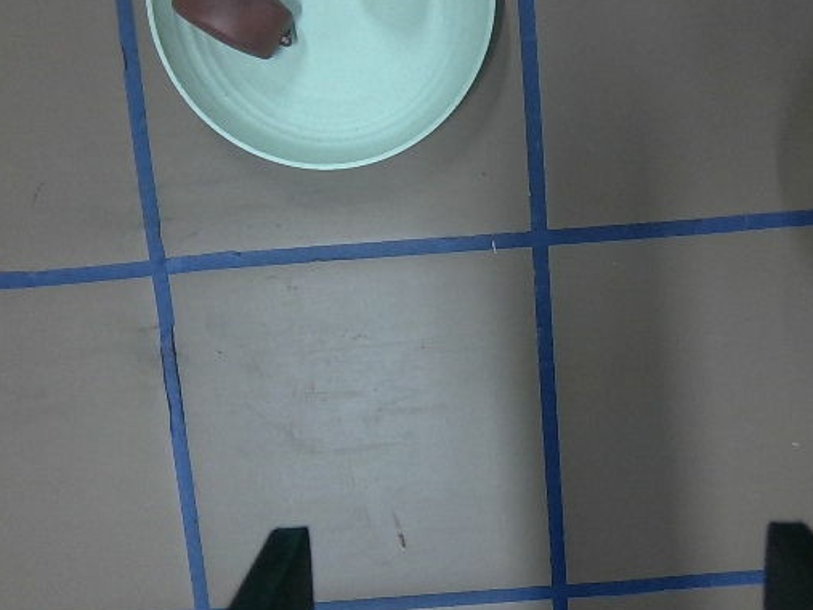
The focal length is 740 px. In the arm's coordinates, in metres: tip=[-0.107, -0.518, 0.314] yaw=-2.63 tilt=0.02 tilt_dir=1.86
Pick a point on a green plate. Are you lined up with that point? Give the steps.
Green plate: pixel (377, 68)
Spot straight below the gripper: (497, 304)
Offset right in the picture ≈ -0.072 m
Offset up in the picture ≈ 0.147 m
Picture right, in the arm's axes = (cos(yaw), sin(yaw)) = (cos(-2.63), sin(-2.63)) = (-0.872, -0.490)
Picture up, in the arm's axes = (-sin(yaw), cos(yaw)) = (0.490, -0.872)
Move = offset right * picture right + offset up * picture up = -0.072 * (-0.872, -0.490) + 0.147 * (0.490, -0.872) = (0.135, -0.093) m
Target = tip + move = (-0.107, -0.518) + (0.135, -0.093) = (0.028, -0.611) m
Distance to move = sqrt(0.135^2 + (-0.093)^2) = 0.164 m
Lined up (within 0.02 m)? 0.164 >= 0.02, so no
